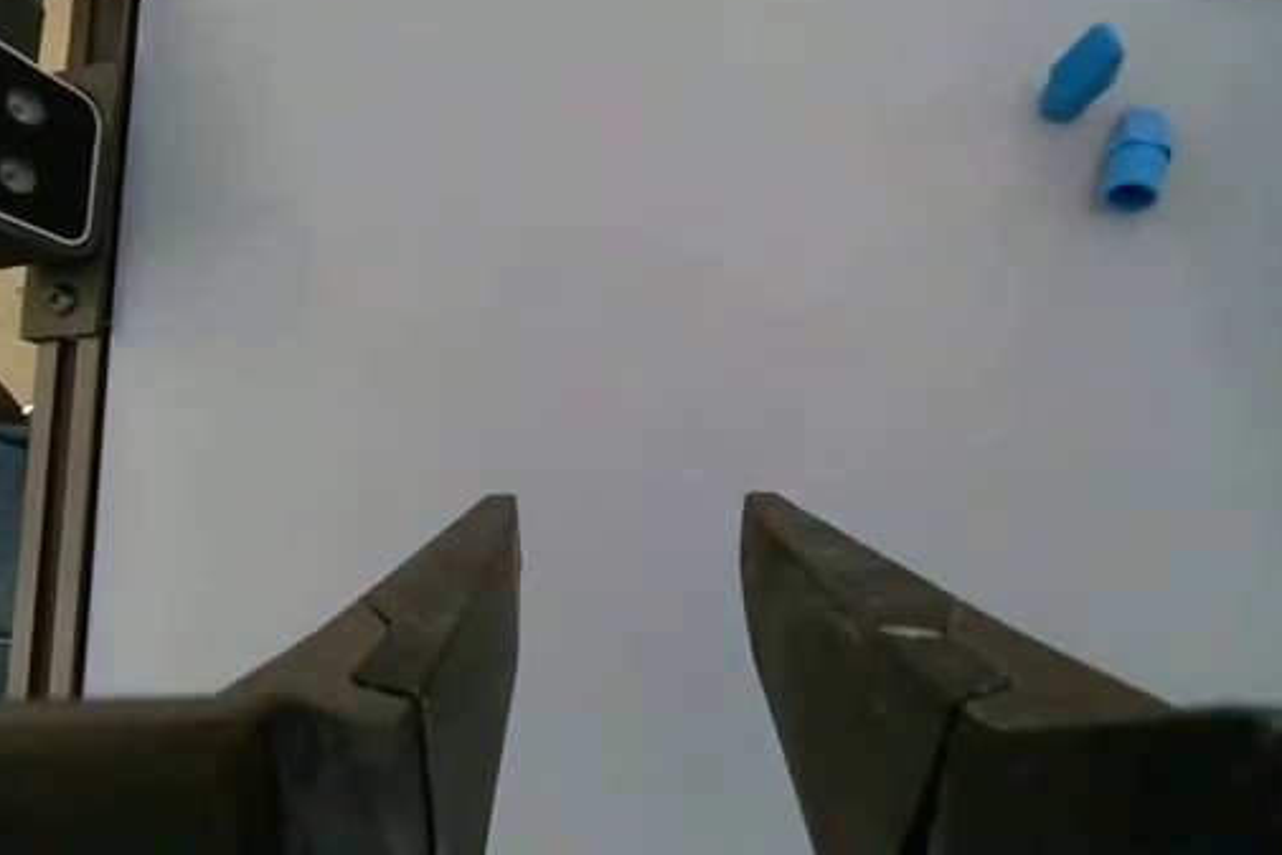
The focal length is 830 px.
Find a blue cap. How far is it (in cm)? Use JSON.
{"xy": [1082, 77], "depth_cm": 16.5}
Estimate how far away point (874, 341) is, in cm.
17.9
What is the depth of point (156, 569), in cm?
20.8
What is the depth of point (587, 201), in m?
0.20
